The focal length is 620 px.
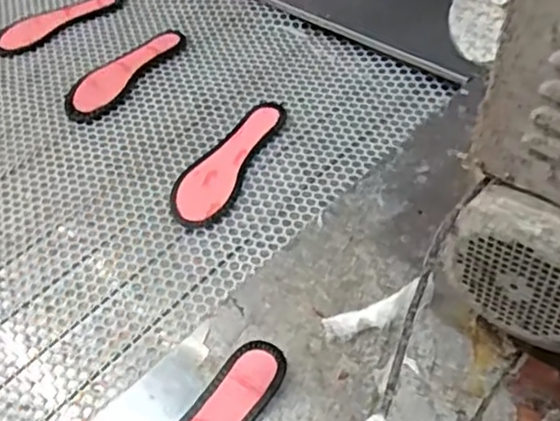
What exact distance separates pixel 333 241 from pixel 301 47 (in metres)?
0.414

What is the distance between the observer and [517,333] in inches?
22.11

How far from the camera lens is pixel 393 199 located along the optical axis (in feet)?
2.392

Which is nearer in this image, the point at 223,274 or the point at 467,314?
the point at 467,314

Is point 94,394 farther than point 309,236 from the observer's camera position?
No

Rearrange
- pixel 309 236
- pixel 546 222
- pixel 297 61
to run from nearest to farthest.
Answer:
pixel 546 222, pixel 309 236, pixel 297 61

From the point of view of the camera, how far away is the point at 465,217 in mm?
530

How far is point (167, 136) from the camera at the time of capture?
86.5 cm

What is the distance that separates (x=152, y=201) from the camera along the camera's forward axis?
30.90 inches

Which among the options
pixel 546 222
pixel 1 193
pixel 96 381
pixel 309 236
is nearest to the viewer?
pixel 546 222

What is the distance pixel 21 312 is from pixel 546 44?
23.24 inches

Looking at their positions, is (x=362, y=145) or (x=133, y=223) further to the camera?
(x=362, y=145)

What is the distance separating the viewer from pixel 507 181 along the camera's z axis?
51.0 centimetres

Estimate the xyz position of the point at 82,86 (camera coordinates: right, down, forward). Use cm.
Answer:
(-29.9, -18.7, 92.8)

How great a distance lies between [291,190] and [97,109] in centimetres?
32.5

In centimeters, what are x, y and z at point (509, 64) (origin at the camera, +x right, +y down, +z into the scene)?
(16.1, -10.2, 44.8)

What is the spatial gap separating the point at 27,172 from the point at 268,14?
465 millimetres

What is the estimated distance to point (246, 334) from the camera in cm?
61.5

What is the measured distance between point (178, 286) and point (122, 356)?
10.0 centimetres

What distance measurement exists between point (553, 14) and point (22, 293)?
1.988 ft

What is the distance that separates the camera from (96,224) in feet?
2.507

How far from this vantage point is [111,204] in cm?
78.4

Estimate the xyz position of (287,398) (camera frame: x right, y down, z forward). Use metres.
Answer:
(0.007, 0.174, 0.574)
